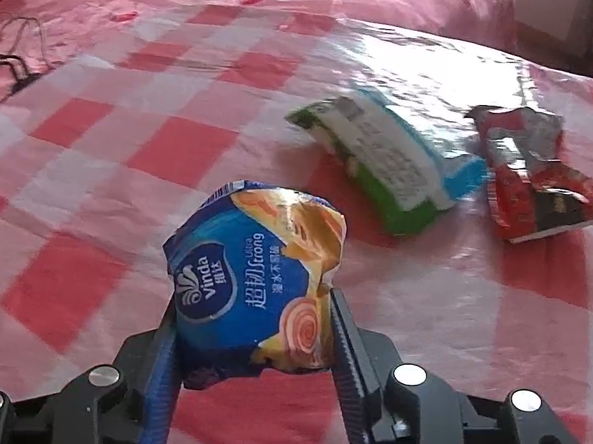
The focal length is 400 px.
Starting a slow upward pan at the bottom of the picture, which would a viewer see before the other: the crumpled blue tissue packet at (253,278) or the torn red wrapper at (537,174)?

The crumpled blue tissue packet.

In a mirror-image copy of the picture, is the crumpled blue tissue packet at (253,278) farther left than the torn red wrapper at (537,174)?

No.

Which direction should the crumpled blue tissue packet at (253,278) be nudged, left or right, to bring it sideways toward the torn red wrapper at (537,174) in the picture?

Right.

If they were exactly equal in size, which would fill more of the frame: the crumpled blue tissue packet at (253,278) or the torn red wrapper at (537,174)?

The crumpled blue tissue packet.

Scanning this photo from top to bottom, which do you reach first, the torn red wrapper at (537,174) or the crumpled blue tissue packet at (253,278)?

The torn red wrapper.

